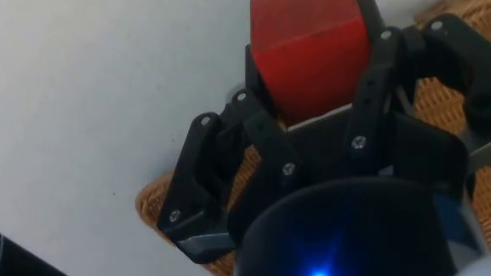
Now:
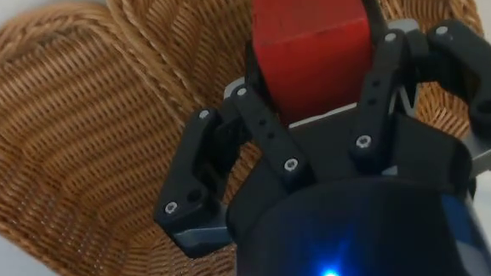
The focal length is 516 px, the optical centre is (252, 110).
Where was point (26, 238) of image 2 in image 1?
out of view
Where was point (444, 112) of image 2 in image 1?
out of view
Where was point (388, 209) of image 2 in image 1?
on the gripper
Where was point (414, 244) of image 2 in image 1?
on the gripper
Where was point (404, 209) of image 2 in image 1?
on the gripper
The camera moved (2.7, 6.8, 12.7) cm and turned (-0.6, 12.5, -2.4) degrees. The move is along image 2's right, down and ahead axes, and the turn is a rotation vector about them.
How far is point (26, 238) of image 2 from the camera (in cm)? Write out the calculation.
Same point in image 1: out of view, so can't triangulate
Depth ≈ 42.7 cm
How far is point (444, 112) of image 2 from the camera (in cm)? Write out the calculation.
Same point in image 1: out of view, so can't triangulate
Depth ≈ 44.1 cm
